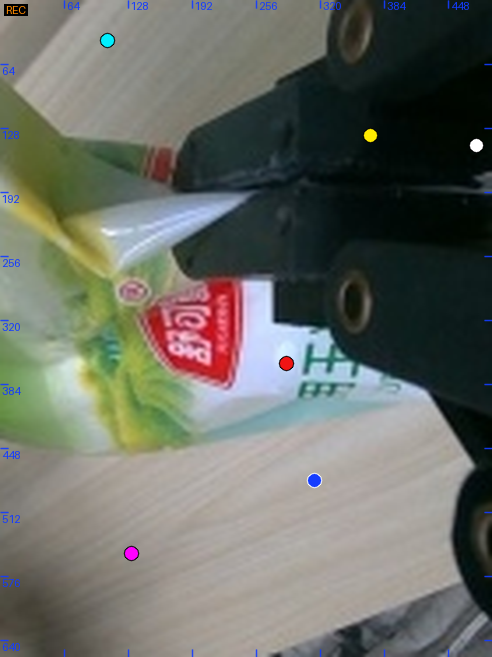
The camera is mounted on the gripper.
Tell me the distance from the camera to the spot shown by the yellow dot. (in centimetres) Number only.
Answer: 7.6
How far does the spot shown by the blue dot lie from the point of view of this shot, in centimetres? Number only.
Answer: 28.3
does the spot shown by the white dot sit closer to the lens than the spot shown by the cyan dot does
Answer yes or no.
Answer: yes
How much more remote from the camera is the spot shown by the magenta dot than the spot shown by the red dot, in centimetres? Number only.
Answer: 20.1
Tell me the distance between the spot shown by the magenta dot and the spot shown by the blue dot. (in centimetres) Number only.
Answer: 9.7
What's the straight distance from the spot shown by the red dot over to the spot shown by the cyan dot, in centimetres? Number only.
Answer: 15.1
